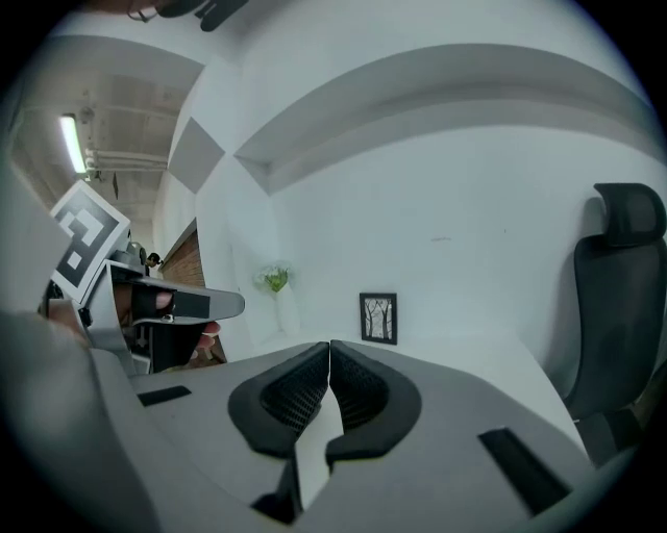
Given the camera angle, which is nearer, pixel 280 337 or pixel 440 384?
pixel 440 384

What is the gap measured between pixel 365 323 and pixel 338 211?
1.175 feet

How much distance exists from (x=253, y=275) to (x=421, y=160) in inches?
25.16

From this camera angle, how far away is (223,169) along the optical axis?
0.466 metres

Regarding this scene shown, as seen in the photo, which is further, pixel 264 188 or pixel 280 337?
pixel 264 188

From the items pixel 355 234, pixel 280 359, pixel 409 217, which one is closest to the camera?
pixel 280 359

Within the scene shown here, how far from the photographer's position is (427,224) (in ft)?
1.204

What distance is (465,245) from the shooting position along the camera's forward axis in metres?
0.327

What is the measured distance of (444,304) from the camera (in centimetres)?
36.6

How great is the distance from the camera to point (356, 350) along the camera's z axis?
8.7 centimetres

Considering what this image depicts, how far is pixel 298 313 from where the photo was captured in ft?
2.006

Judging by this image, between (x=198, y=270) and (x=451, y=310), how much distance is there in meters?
1.740

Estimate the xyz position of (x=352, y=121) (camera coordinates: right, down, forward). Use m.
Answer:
(0.063, -0.460, 0.405)

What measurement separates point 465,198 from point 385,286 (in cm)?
32.2

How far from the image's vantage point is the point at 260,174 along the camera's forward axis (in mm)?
577

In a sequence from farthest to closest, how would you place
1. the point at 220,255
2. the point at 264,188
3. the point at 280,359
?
the point at 264,188
the point at 220,255
the point at 280,359

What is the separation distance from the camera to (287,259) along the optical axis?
608 mm

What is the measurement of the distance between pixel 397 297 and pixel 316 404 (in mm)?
395

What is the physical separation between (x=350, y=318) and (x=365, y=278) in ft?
0.483

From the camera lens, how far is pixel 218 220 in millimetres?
509

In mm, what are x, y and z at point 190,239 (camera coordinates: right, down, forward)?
(-1387, -226, 1208)

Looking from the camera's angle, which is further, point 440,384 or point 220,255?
point 220,255

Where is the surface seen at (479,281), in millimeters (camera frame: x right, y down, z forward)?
(376, 47, 316)
